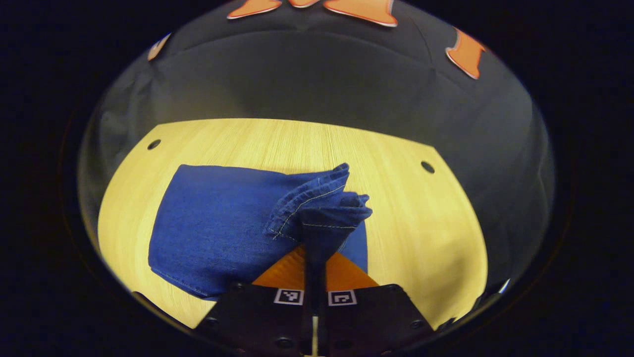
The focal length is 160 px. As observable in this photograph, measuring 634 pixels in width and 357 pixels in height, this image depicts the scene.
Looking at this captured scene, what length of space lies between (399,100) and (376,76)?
11.0 centimetres

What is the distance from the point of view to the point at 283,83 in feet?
1.027

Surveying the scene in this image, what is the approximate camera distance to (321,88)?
1.082 ft

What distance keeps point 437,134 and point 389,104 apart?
0.813 ft

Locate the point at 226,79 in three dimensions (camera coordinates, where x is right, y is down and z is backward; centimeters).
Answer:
(-22.9, -29.5, -27.3)

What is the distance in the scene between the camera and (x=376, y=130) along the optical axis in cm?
44.9

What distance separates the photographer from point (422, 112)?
36.3 centimetres

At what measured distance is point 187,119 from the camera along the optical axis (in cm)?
36.0

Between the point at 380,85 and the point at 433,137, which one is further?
the point at 433,137

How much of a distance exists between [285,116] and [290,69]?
0.513 feet

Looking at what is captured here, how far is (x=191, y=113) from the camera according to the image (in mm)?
339

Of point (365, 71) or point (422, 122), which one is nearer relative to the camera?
point (365, 71)

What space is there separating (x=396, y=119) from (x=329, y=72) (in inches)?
10.07

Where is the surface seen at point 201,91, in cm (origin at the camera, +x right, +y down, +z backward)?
(-32.0, -28.5, -28.5)

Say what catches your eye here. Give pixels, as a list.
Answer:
- blue jeans (218, 223)
- wooden table (436, 223)
- bunched cuffs (327, 208)

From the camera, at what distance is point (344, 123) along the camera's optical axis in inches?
16.96

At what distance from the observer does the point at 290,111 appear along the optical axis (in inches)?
15.48
